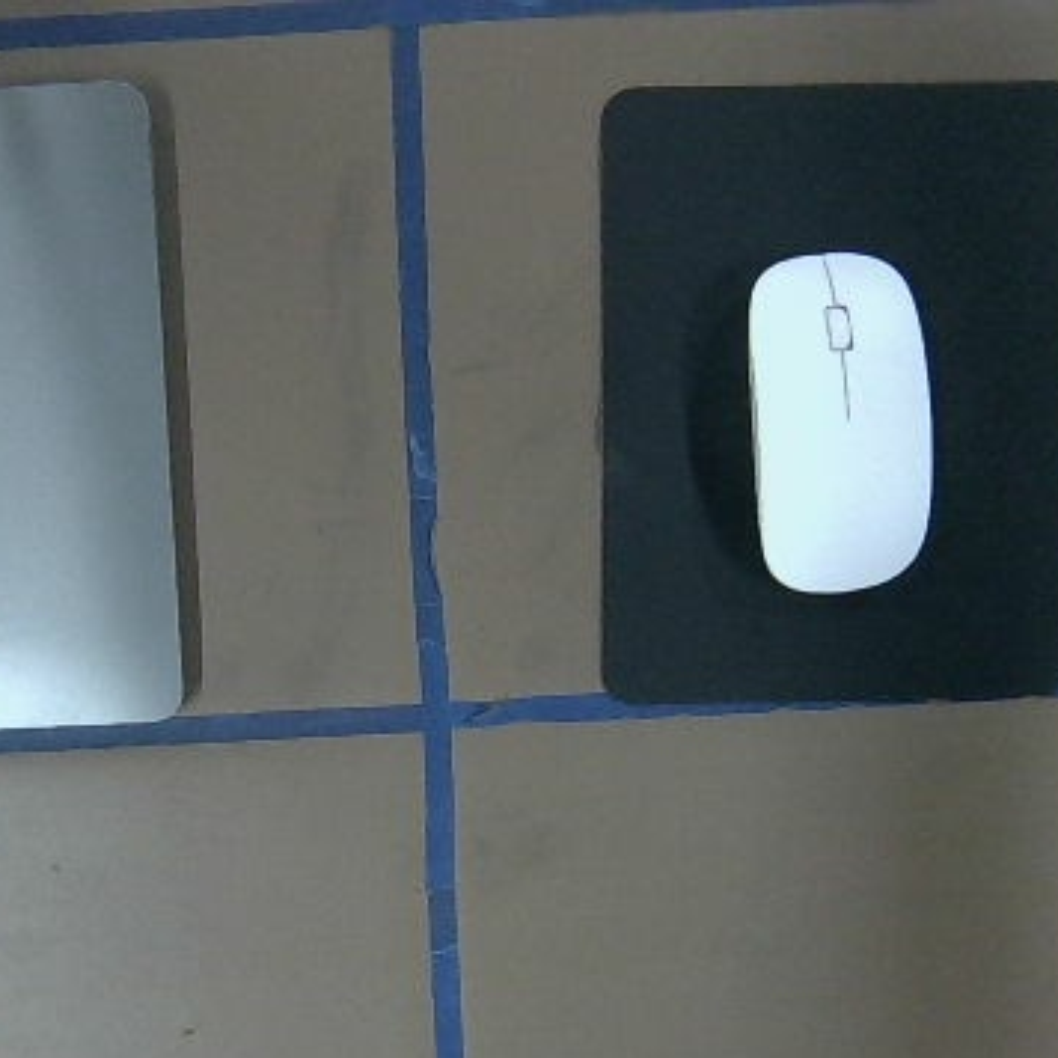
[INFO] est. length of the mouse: 0.111 metres
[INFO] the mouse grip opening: 0.057 metres
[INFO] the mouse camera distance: 0.450 metres
